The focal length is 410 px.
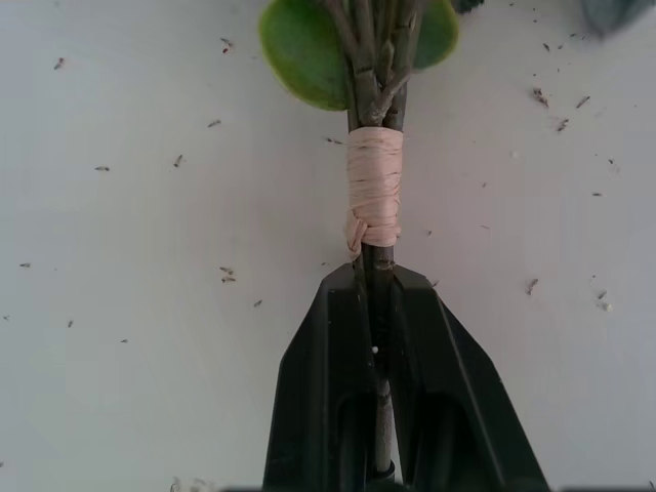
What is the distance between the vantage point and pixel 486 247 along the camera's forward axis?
110mm

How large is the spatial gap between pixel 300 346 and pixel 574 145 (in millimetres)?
93

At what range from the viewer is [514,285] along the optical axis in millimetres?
111

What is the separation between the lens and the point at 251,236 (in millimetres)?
114

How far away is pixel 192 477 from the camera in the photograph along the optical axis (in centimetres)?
12.3

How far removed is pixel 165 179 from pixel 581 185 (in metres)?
0.116

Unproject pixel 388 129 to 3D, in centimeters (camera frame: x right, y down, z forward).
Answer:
(1.2, -2.4, 8.2)

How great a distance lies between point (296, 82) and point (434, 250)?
0.056 metres

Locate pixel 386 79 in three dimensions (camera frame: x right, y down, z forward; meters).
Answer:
(0.012, -0.034, 0.081)

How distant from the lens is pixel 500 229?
0.110 meters

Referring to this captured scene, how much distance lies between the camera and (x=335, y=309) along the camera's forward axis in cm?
7.8

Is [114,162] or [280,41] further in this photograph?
[114,162]

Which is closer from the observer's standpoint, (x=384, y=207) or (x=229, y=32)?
(x=384, y=207)

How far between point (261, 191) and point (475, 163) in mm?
58

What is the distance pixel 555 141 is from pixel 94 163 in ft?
0.430

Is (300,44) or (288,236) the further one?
(288,236)

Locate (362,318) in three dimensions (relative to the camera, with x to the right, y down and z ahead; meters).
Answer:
(0.006, 0.013, 0.076)

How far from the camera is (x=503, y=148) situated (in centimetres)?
10.8

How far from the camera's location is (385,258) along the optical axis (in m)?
0.088

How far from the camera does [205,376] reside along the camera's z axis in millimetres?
119
